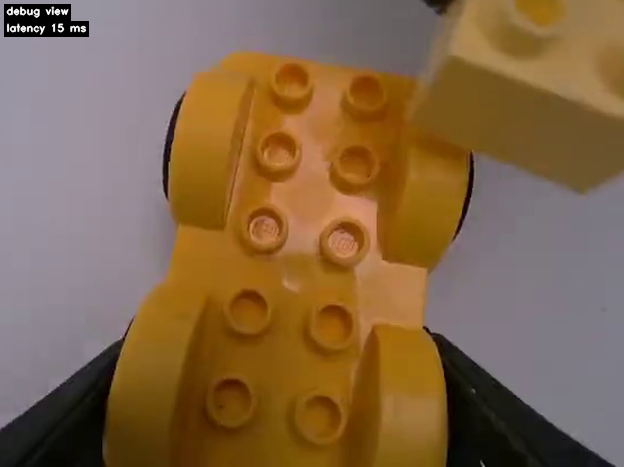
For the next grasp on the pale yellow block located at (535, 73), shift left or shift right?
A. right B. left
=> A
